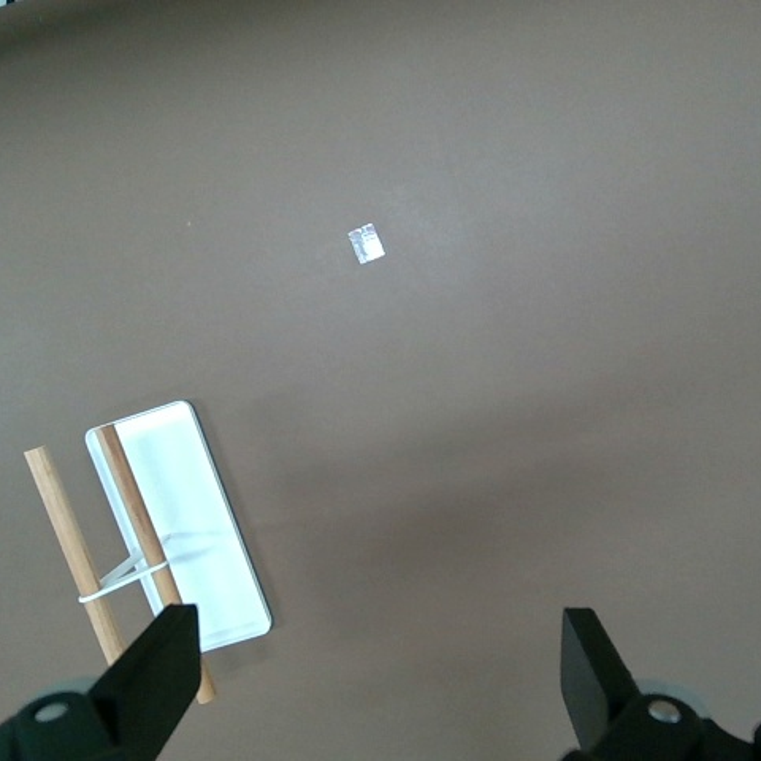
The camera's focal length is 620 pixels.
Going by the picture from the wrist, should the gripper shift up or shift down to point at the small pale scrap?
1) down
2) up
2
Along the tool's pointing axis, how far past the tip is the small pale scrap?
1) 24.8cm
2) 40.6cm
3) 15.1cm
2
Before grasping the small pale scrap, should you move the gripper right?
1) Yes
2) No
2
